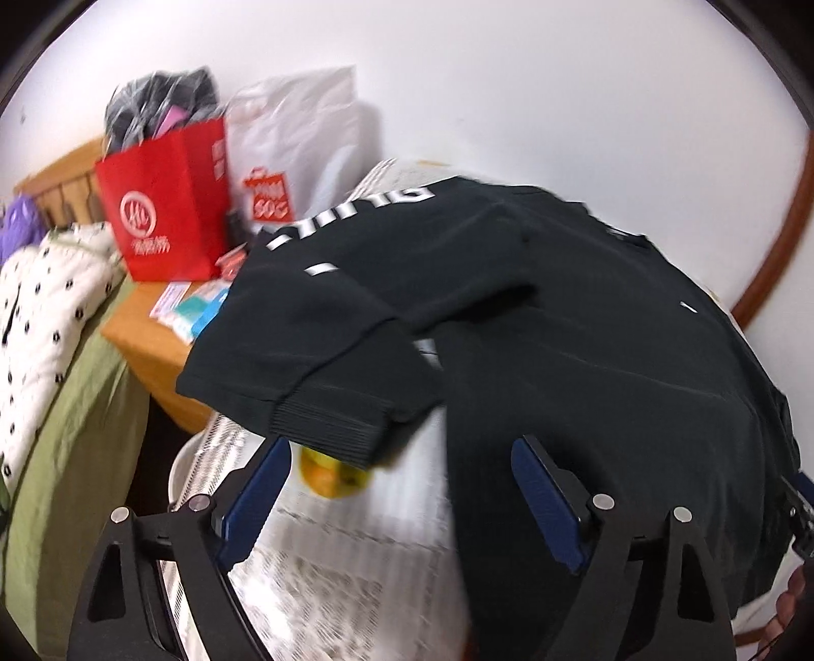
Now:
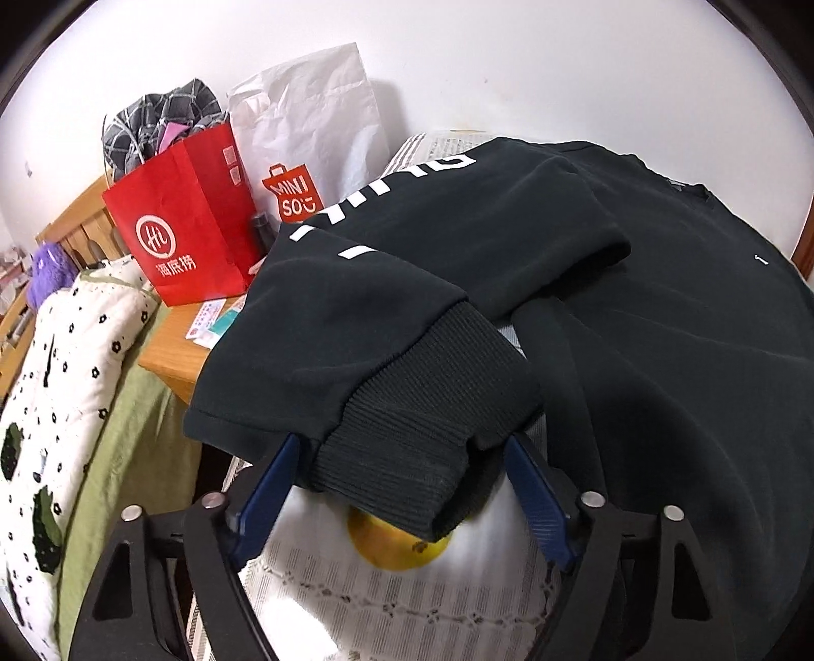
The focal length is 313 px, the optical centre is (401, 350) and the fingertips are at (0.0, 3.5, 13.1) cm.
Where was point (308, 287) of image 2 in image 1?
[279, 292]
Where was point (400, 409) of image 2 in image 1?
[340, 390]
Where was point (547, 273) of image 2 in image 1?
[463, 302]
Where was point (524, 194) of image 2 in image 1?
[461, 236]
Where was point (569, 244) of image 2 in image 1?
[484, 281]
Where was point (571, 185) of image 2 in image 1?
[503, 231]
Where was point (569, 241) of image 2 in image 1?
[485, 279]
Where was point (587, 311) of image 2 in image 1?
[494, 335]
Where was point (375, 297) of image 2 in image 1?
[329, 308]
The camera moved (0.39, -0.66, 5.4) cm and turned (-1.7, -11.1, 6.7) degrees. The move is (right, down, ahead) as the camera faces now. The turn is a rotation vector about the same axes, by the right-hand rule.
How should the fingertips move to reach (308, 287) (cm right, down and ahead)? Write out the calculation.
In image 1: (279, 292)
Lens distortion: too large to triangulate
Depth by eye ≈ 15.2 cm
Right of the camera ≈ -4.8 cm
Down from the camera ≈ -3.2 cm
Offset = (right, down, depth) - fingertips = (-4.8, -3.2, 15.2) - (0.0, 3.5, 13.1) = (-4.8, -6.7, 2.1) cm
Between the fingers? no
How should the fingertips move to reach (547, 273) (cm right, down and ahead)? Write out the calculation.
In image 1: (463, 302)
Lens distortion: too large to triangulate
Depth by eye ≈ 14.0 cm
Right of the camera ≈ 7.3 cm
Down from the camera ≈ -3.8 cm
Offset = (right, down, depth) - fingertips = (7.3, -3.8, 14.0) - (0.0, 3.5, 13.1) = (7.3, -7.3, 0.9) cm
Between the fingers? no
